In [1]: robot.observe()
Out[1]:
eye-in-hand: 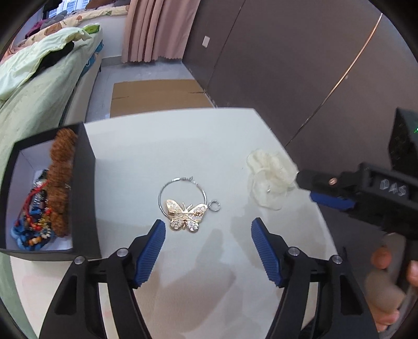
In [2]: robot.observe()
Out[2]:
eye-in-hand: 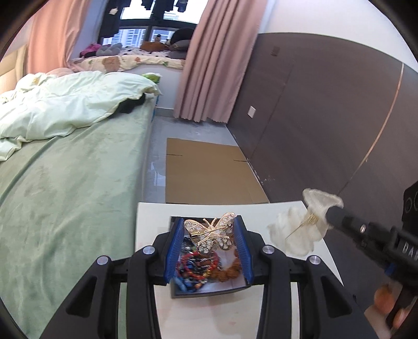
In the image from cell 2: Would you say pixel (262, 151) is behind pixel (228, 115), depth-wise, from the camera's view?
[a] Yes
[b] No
b
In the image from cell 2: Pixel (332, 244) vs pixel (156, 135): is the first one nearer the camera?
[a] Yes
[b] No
a
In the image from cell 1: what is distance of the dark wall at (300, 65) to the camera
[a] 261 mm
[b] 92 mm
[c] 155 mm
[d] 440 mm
d
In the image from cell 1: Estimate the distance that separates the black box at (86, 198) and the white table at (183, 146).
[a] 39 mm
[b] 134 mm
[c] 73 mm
b
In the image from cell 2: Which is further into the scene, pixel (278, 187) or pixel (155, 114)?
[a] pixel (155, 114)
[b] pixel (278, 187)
a
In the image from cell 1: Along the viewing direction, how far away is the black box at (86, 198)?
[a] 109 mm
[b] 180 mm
a
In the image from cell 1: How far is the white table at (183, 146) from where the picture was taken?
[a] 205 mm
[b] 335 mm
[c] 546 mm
a
